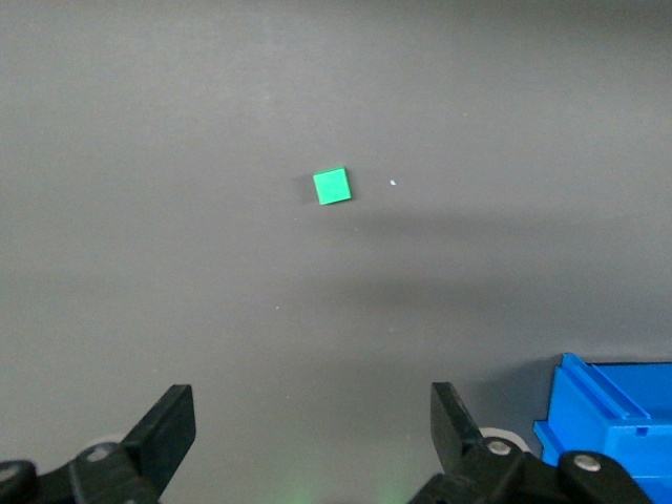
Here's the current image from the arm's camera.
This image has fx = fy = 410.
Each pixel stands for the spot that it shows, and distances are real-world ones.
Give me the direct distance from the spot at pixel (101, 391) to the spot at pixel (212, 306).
About 221 millimetres.
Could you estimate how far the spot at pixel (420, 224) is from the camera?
About 511 millimetres.
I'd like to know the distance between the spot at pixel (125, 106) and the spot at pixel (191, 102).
About 78 millimetres.
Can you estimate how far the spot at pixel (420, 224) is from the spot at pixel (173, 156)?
About 312 millimetres.
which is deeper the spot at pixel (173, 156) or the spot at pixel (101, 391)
The spot at pixel (101, 391).
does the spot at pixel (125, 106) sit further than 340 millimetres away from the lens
Yes.
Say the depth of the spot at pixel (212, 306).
About 544 millimetres.
